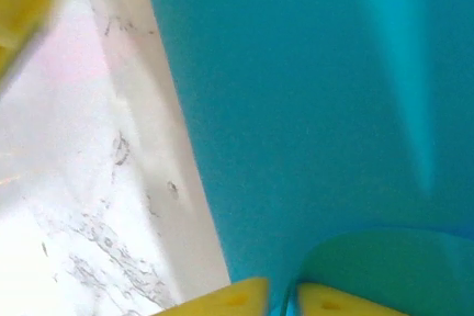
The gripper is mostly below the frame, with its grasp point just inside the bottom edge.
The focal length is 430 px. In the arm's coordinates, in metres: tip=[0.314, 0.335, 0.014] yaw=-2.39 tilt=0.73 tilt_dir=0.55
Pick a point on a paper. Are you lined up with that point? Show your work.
Paper: pixel (372, 33)
Where the gripper would land, going straight down: (293, 297)
Error right in the image ≈ 0.016 m
Error up in the image ≈ 0.057 m
Image right, in the arm's axes = (cos(yaw), sin(yaw)) = (cos(-2.39), sin(-2.39)) = (-0.731, -0.683)
Image up, in the arm's axes = (-sin(yaw), cos(yaw)) = (0.683, -0.731)
Move = error right × image right + error up × image up = 0.016 × (-0.731, -0.683) + 0.057 × (0.683, -0.731) = (0.027, -0.053) m
Target = tip + move = (0.314, 0.335) + (0.027, -0.053) = (0.341, 0.282) m
Distance to move = √(0.027² + (-0.053)²) = 0.059 m
Lined up (within 0.02 m)? 0.059 ≥ 0.02, so no
